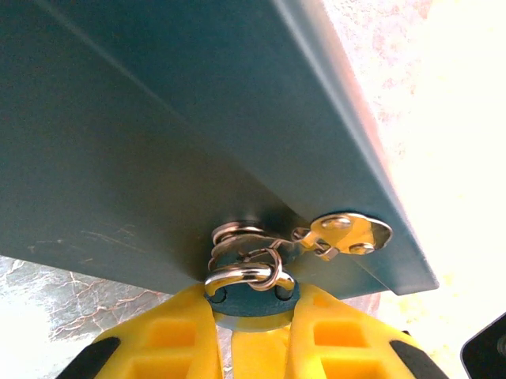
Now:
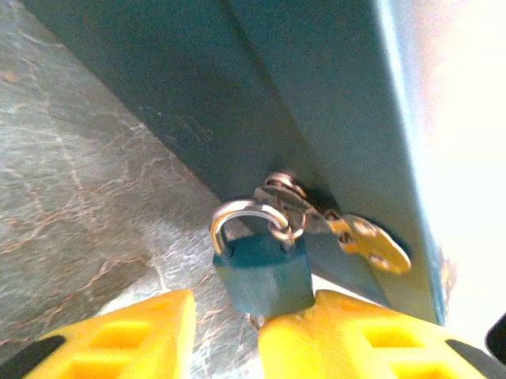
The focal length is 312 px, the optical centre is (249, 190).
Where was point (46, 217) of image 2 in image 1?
out of view
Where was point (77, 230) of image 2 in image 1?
out of view
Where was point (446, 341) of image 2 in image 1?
on the gripper
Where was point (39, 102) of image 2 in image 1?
out of view
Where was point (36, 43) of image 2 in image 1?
out of view
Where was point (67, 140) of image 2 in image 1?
out of view
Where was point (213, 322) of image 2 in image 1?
[126, 309]
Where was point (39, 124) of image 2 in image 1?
out of view
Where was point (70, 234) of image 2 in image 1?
out of view
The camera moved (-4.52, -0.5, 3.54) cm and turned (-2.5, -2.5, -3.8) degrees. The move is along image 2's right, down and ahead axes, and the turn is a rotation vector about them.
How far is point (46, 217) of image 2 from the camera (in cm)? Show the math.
Match in image 1: out of view, so can't triangulate
Depth ≈ 7.6 cm
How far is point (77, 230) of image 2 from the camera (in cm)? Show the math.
Match in image 1: out of view, so can't triangulate
Depth ≈ 8.2 cm
